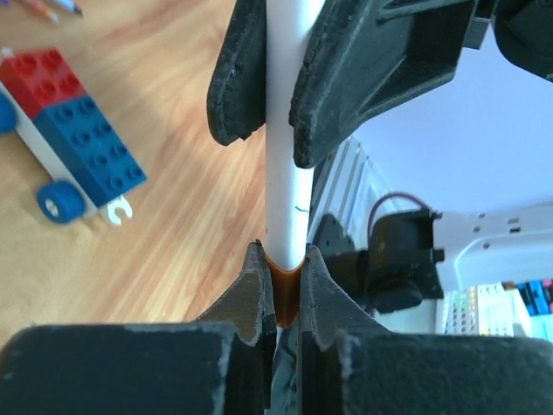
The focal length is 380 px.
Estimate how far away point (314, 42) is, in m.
0.073
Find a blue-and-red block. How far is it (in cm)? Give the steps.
Pixel: (34, 73)
Opposite edges: (46, 140), (95, 104)
Size in pixels = √((95 − 46)² + (140 − 104)²) = 61 px
Real size ≈ 3.5 cm
Distance from the camera = focal length × real size / size in pixels = 380 × 3.5 / 61 = 21.8 cm
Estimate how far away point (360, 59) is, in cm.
7.9
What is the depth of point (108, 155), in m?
0.232
